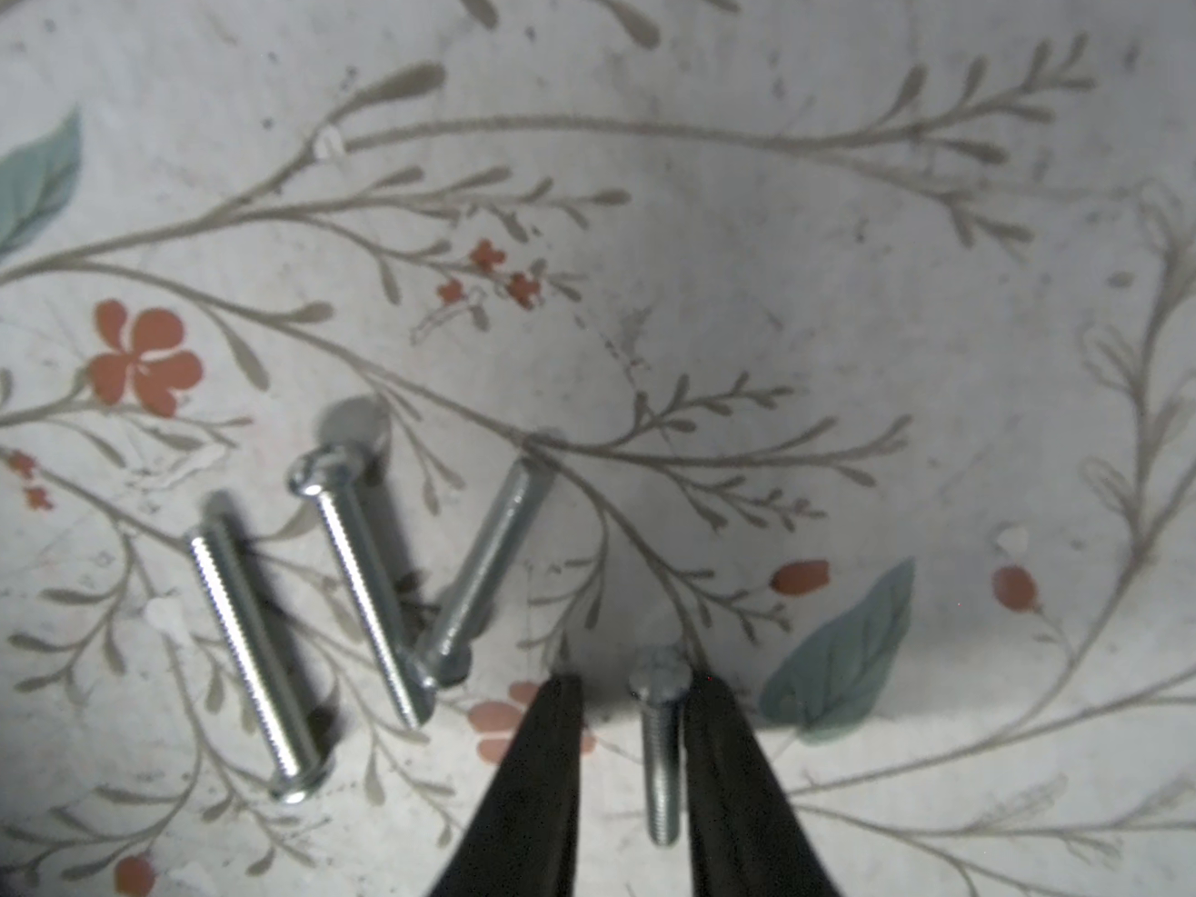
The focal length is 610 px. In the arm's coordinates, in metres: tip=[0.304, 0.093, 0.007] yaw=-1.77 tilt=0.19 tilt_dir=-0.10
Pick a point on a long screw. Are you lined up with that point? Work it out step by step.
Long screw: pixel (661, 678)
Going straight down, the gripper lands at: (645, 713)
Error right in the picture ≈ 0.002 m
Error up in the picture ≈ 0.006 m
Picture right, in the arm's axes = (cos(yaw), sin(yaw)) = (cos(-1.77), sin(-1.77)) = (-0.198, -0.980)
Picture up, in the arm's axes = (-sin(yaw), cos(yaw)) = (0.980, -0.198)
Move = error right * picture right + error up * picture up = 0.002 * (-0.198, -0.980) + 0.006 * (0.980, -0.198) = (0.005, -0.003) m
New position = tip + move = (0.304, 0.093) + (0.005, -0.003) = (0.309, 0.090) m
Length of the move = sqrt(0.005^2 + (-0.003)^2) = 0.006 m
Lined up (within 0.02 m)? 0.006 < 0.02, so yes
